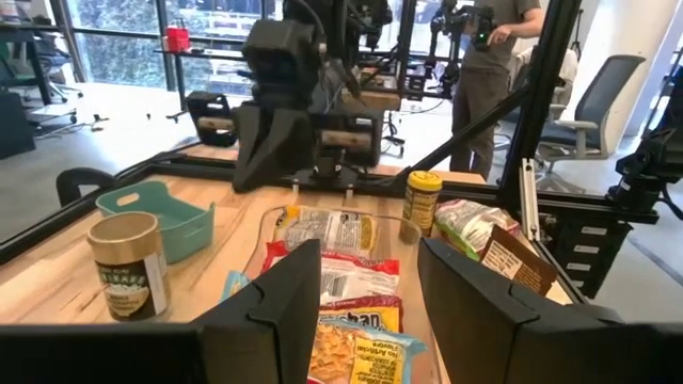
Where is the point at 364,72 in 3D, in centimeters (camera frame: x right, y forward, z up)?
(12.4, 206.2, 73.7)

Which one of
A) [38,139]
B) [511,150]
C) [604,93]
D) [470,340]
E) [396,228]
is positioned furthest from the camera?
[38,139]

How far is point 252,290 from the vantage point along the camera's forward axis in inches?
2.75

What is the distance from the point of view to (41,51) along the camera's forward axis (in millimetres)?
3706

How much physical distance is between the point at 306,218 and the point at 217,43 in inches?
184.87

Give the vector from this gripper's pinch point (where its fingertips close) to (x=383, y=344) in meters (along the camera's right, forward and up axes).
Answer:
(0.016, 0.120, -0.080)

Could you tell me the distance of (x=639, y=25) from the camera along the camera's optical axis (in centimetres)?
327.2

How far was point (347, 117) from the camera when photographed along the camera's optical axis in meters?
0.292

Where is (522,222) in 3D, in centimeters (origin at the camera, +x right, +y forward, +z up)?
(31.9, 61.5, -4.8)

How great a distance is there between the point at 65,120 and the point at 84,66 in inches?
52.11

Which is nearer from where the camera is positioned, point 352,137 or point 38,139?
point 352,137

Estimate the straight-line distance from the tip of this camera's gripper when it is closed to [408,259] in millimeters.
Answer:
411

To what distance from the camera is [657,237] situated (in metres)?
2.454

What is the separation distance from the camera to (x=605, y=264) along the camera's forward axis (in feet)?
2.258

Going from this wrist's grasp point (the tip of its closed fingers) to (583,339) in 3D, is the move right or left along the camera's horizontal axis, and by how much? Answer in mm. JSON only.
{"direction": "right", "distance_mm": 21}

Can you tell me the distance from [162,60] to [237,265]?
500.2cm

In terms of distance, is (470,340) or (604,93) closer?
(470,340)

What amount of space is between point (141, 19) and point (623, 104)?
526.4 cm

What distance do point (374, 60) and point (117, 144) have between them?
2.705 metres

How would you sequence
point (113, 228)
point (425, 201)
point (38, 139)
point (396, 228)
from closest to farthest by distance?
1. point (113, 228)
2. point (425, 201)
3. point (396, 228)
4. point (38, 139)

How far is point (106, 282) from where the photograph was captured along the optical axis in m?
0.324

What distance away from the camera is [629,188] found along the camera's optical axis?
0.655 metres

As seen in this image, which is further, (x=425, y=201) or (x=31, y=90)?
(x=31, y=90)

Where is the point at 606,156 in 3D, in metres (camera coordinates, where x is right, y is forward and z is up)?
(1.870, 2.432, 0.278)

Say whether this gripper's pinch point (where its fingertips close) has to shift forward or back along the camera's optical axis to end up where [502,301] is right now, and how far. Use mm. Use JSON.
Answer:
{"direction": "back", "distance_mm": 43}

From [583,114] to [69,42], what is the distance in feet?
18.906

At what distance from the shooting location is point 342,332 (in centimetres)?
22.7
